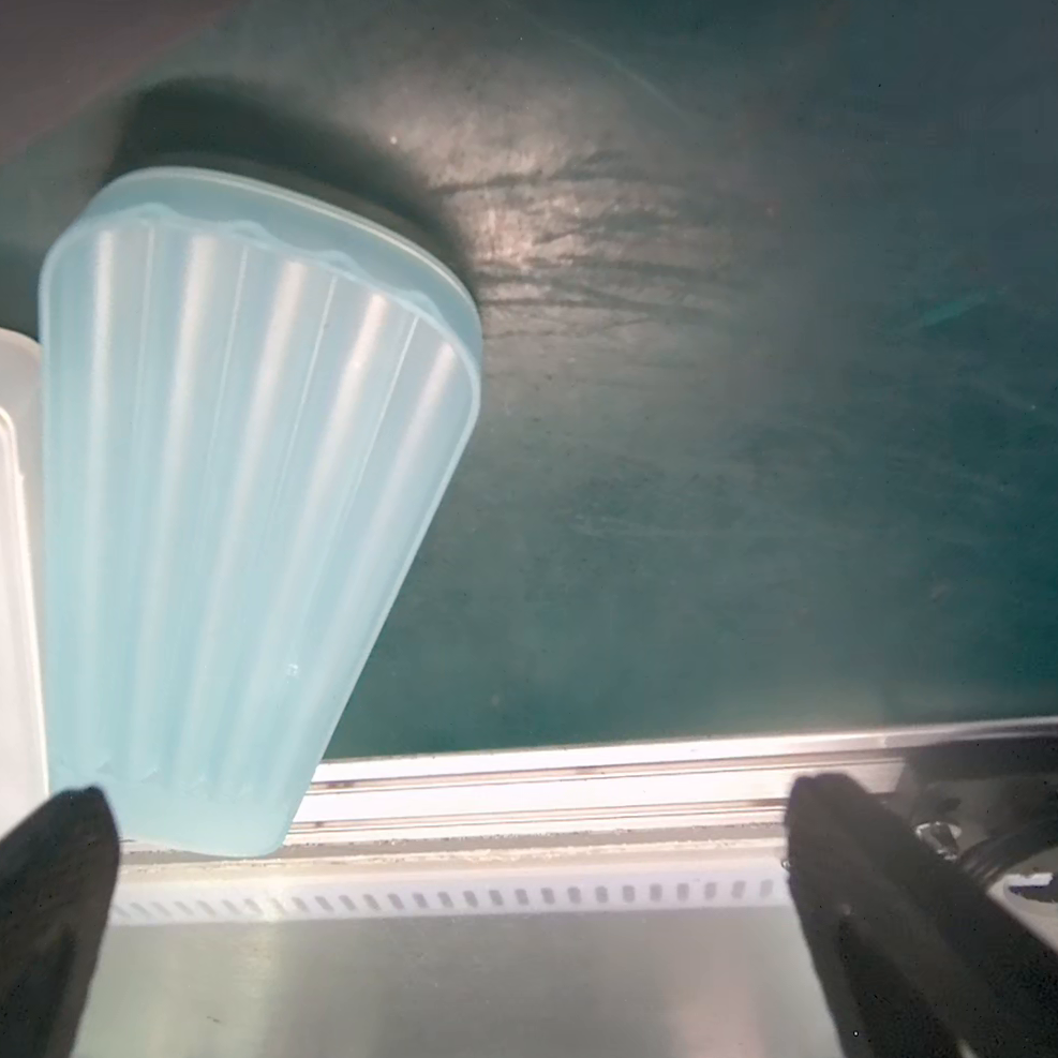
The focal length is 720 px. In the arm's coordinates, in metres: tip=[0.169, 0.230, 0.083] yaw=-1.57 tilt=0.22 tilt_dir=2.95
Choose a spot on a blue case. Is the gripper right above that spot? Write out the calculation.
Blue case: at (233, 533)
Where the gripper would land: (456, 443)
Error right in the picture ≈ -0.045 m
Error up in the picture ≈ -0.007 m
Picture right, in the arm's axes = (cos(yaw), sin(yaw)) = (cos(-1.57), sin(-1.57)) = (0.001, -1.000)
Picture up, in the arm's axes = (-sin(yaw), cos(yaw)) = (1.000, 0.001)
Move = error right × picture right + error up × picture up = -0.045 × (0.001, -1.000) + (-0.007) × (1.000, 0.001) = (-0.007, 0.045) m
Goal = tip + move = (0.169, 0.230) + (-0.007, 0.045) = (0.162, 0.275) m
Distance to move = √((-0.007)² + 0.045²) = 0.046 m
Lined up (within 0.02 m)? 0.046 ≥ 0.02, so no
